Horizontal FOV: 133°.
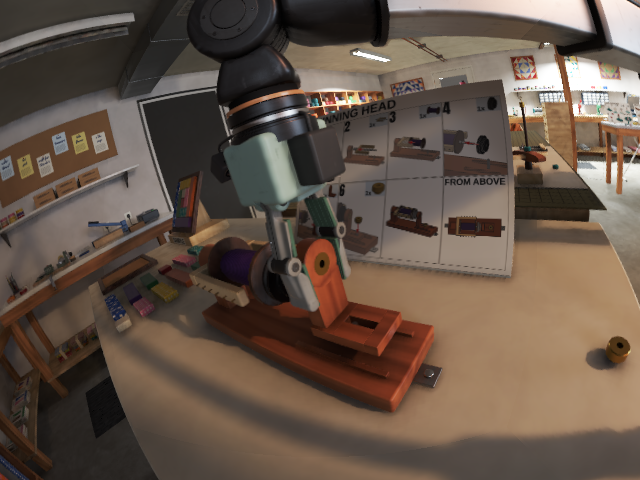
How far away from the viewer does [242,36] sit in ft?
0.469

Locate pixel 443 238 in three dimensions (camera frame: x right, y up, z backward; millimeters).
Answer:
(181, 2, -378)

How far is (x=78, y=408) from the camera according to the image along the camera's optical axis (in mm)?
1152

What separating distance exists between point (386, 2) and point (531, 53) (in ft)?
21.147

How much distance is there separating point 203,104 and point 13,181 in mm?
2246

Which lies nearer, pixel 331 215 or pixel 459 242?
pixel 331 215

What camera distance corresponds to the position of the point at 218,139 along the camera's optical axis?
9.768ft

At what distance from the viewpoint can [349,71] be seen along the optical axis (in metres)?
4.892

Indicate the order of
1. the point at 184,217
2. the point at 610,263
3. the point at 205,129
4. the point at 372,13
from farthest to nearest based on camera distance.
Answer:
the point at 205,129, the point at 184,217, the point at 610,263, the point at 372,13

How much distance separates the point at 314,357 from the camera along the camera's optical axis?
0.860ft

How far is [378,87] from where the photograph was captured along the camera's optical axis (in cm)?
584.6

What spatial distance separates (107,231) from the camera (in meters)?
2.093

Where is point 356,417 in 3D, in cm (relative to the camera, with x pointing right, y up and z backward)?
(3.2, -15.5, -20.6)

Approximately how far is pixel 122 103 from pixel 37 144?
0.968m

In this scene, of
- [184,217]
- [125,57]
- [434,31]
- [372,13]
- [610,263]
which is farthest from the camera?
[125,57]

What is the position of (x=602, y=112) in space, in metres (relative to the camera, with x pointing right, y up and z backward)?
(5.628, 2.540, -2.984)

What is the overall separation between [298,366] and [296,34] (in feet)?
0.970

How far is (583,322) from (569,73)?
643.8 centimetres

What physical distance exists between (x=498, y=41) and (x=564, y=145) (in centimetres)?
222.5

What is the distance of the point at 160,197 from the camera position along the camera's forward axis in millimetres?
2508

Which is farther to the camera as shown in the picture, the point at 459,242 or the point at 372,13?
the point at 459,242

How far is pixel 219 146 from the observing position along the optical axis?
0.258 meters
